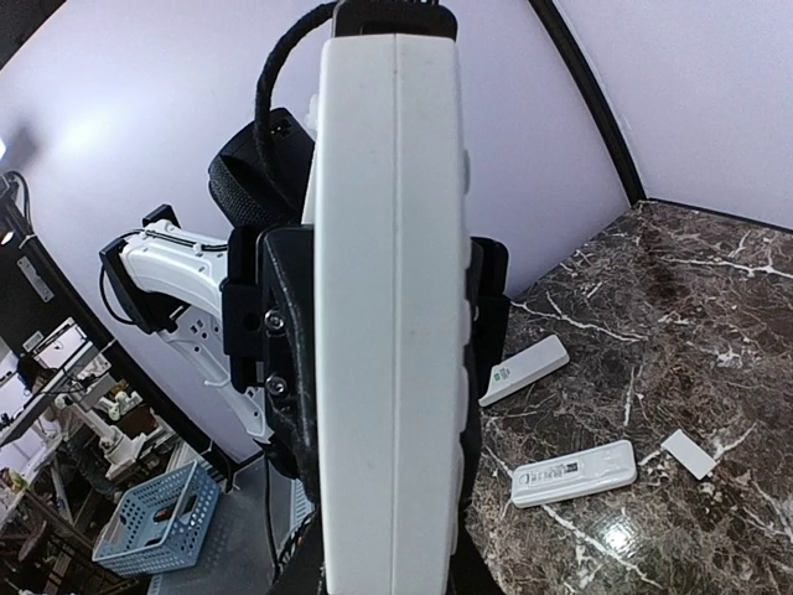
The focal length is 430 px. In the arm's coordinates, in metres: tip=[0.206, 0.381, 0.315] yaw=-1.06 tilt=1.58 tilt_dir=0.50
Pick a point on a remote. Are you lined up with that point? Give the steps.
Remote: pixel (390, 310)
Spot straight below the gripper: (386, 514)
Gap right in the picture ≈ 0.034 m
Gap up in the picture ≈ -0.015 m, after correcting for the viewing angle (in raw pixels, the point is above the landing spot)
Picture right, in the arm's axes = (cos(yaw), sin(yaw)) = (cos(-1.06), sin(-1.06)) = (0.489, -0.872)
Picture up, in the arm's axes = (-sin(yaw), cos(yaw)) = (0.872, 0.489)
Move = gap right × picture right + gap up × picture up = 0.034 × (0.489, -0.872) + (-0.015) × (0.872, 0.489) = (0.004, -0.037) m
New position = tip + move = (0.206, 0.381) + (0.004, -0.037) = (0.210, 0.344) m
Distance to move = √(0.004² + (-0.037)²) = 0.037 m
Lined up (within 0.02 m)? 0.037 ≥ 0.02, so no
